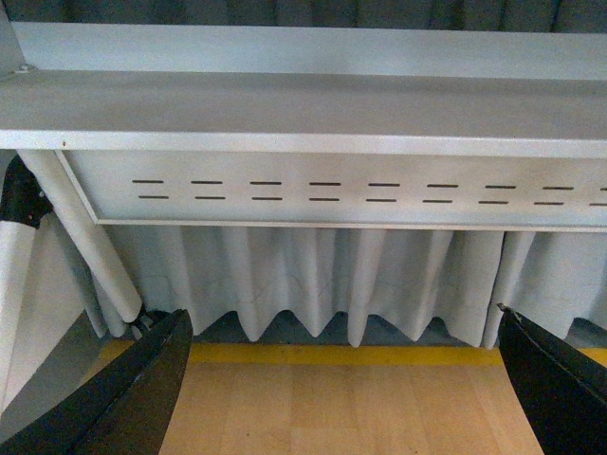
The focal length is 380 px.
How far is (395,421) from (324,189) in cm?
46.0

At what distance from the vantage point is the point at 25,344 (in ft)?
1.714

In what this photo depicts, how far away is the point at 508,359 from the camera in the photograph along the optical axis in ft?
0.304

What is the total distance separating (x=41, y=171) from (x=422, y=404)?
72.2 cm

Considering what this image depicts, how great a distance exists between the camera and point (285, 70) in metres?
0.500

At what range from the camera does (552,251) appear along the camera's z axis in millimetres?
684

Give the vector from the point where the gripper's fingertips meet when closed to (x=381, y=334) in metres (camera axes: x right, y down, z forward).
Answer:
(0.164, 0.201, 0.731)

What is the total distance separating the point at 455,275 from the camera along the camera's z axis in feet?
2.439

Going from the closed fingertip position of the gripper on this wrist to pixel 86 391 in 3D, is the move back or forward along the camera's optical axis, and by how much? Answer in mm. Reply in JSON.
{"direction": "back", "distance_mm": 33}

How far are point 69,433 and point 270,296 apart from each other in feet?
2.414

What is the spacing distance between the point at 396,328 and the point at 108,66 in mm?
727

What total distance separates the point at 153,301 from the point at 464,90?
26.67 inches

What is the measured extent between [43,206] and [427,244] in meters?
0.610

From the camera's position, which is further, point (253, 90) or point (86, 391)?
point (253, 90)

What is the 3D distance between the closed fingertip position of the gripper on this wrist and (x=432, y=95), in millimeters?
440

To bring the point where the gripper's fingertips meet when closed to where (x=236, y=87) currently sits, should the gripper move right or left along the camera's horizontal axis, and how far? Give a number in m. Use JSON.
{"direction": "left", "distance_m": 0.092}

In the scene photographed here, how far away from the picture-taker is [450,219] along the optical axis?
1.779 ft

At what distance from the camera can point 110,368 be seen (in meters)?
0.075

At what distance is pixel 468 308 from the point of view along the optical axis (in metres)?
0.734

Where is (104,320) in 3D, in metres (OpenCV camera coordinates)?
(-0.413, 0.183, 0.783)

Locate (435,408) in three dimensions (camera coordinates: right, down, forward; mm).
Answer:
(248, 327, 703)

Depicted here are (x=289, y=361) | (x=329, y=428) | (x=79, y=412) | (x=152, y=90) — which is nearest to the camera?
(x=79, y=412)

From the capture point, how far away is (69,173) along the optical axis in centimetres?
47.3

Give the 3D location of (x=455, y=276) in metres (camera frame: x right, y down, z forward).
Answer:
(0.301, 0.085, 0.744)

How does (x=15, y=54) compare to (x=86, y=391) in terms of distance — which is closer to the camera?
(x=86, y=391)

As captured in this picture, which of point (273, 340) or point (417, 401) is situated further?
point (273, 340)

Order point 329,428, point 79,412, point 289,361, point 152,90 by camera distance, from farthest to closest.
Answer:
point 289,361 > point 329,428 > point 152,90 > point 79,412
